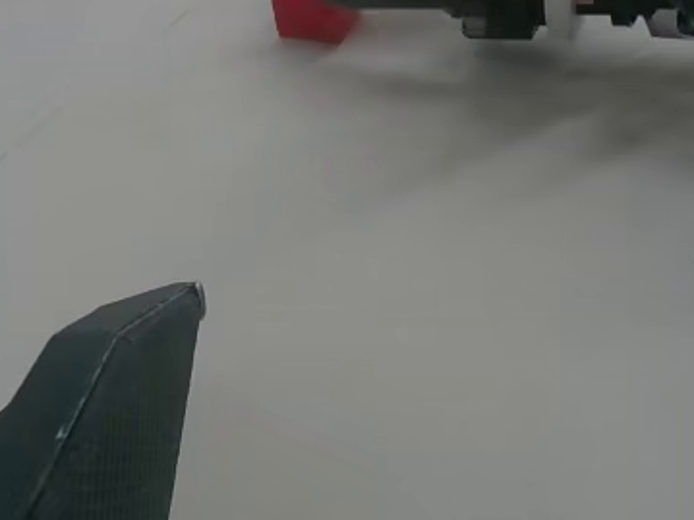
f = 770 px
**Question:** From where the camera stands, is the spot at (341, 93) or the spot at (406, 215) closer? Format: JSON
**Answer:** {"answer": "spot at (406, 215)"}

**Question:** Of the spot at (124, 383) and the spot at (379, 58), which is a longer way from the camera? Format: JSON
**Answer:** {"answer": "spot at (379, 58)"}

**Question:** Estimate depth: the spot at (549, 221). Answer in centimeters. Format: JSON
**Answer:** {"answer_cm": 24.8}

